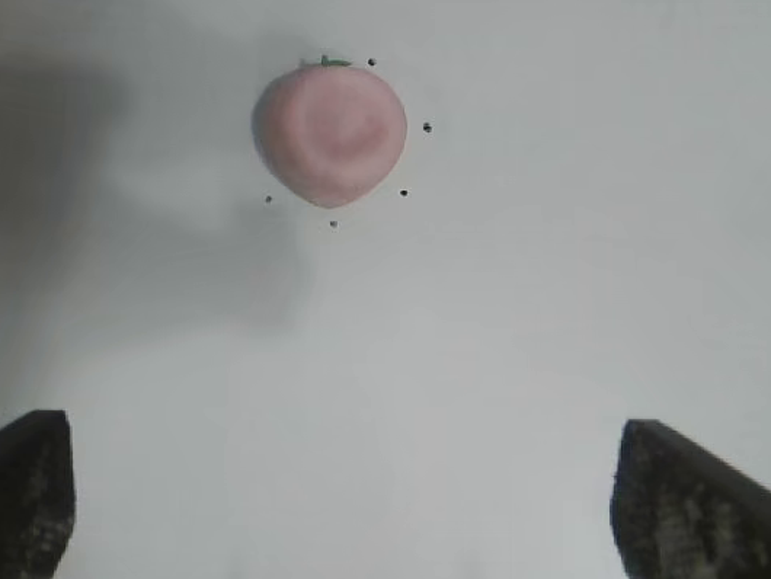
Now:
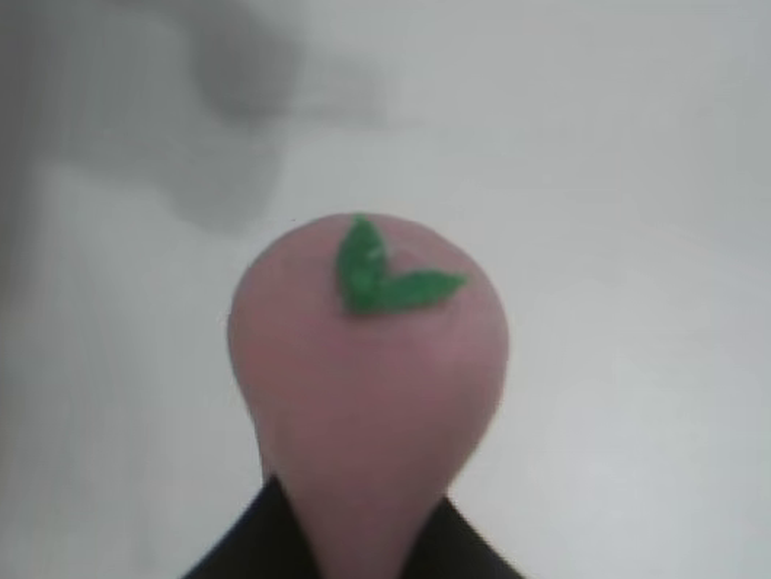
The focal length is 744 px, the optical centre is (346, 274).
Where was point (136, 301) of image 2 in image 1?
[144, 79]
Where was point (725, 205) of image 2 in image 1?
out of view
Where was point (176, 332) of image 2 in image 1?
[178, 101]
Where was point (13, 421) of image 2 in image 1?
[42, 185]
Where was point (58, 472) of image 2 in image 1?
[80, 226]
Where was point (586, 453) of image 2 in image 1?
[521, 168]
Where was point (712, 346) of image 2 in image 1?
[610, 73]
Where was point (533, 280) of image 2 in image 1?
[463, 33]
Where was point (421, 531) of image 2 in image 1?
on the gripper
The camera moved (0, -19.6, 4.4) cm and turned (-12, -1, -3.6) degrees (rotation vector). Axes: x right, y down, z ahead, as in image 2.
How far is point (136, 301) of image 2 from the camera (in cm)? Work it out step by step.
In image 1: (144, 79)
Lens distortion: small
Without the rotation = (144, 79) rotated by (12, 1, 3.6) degrees = (160, -112)
Shift in y = -112 - 301 = -413 px
Pixels from centre = -112 - 274 = -386 px
Depth = (focal length * move down - pixels from centre * move ahead) / shift = (744 * (-19.6) - (-386) * 4.4) / (-413) = (-14582.4 - (-1698.4)) / (-413) = -12884 / (-413) = 31.2 cm
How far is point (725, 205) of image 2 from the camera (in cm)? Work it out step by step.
In image 1: out of view, so can't triangulate
Depth by eye ~ 29.5 cm
